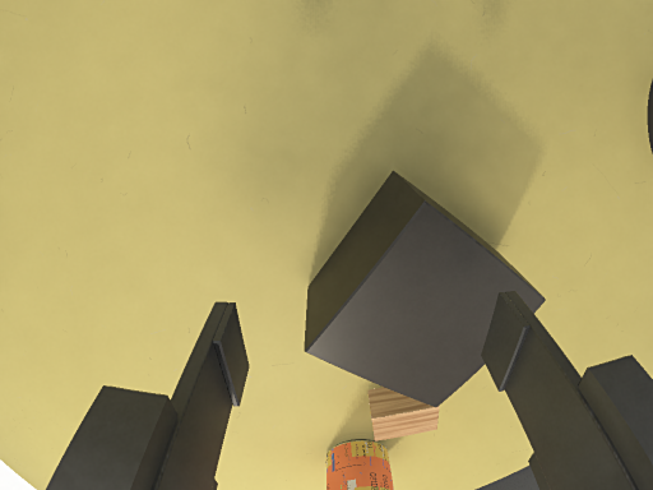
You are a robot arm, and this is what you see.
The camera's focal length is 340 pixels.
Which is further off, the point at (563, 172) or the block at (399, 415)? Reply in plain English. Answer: It would be the block at (399, 415).
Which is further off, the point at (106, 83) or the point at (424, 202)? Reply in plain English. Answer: It would be the point at (106, 83).
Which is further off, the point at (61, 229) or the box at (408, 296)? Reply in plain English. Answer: It would be the point at (61, 229).
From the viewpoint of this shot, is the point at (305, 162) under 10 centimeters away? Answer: no
